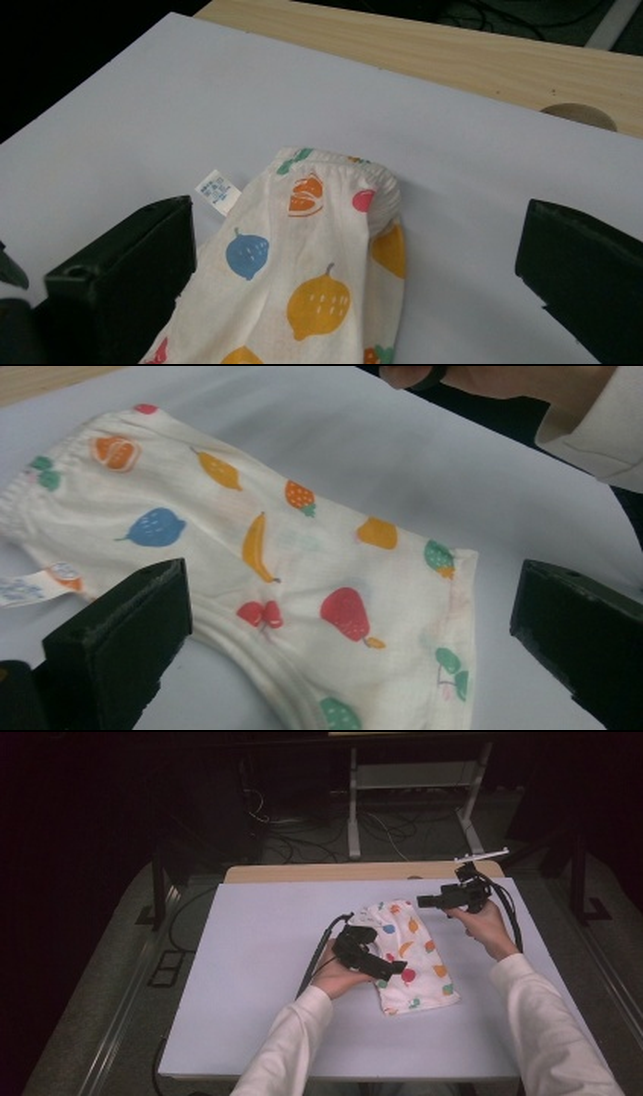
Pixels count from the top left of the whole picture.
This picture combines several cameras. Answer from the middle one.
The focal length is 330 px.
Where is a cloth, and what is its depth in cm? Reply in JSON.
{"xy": [304, 563], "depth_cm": 21.6}
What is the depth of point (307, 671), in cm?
16.5
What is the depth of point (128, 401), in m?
0.287
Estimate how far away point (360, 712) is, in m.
0.163
